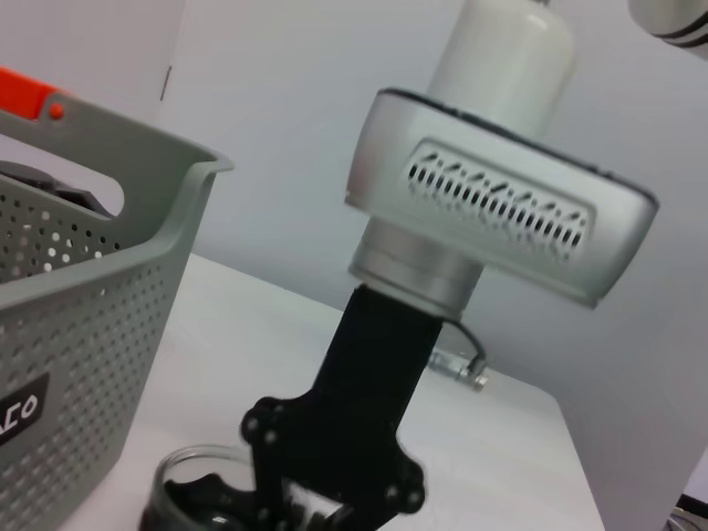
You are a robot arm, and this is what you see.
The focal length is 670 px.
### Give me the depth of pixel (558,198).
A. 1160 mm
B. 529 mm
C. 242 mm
C

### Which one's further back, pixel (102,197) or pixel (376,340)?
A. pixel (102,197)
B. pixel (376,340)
A

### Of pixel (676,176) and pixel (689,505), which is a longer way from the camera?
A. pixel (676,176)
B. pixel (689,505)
B

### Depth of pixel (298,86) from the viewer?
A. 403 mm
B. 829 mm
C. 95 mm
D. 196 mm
B

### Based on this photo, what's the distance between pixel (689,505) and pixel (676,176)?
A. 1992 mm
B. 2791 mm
A

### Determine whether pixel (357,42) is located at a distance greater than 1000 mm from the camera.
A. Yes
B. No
B

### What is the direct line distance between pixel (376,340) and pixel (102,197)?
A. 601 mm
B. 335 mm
A

